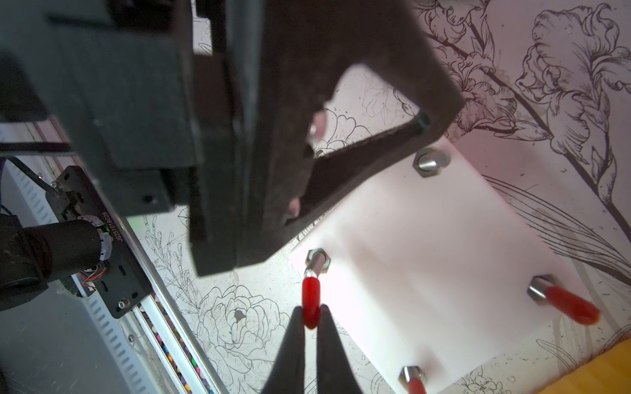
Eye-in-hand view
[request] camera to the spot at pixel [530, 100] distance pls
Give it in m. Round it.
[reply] 0.19 metres from the camera.
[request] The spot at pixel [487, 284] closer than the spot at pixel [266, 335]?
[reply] yes
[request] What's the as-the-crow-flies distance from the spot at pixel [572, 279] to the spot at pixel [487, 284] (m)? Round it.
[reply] It comes to 0.04 metres.
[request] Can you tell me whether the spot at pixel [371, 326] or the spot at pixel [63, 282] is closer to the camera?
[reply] the spot at pixel [371, 326]
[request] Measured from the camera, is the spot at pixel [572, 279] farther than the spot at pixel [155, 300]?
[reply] no
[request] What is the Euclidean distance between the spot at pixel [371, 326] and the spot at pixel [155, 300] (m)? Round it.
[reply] Approximately 0.30 metres.
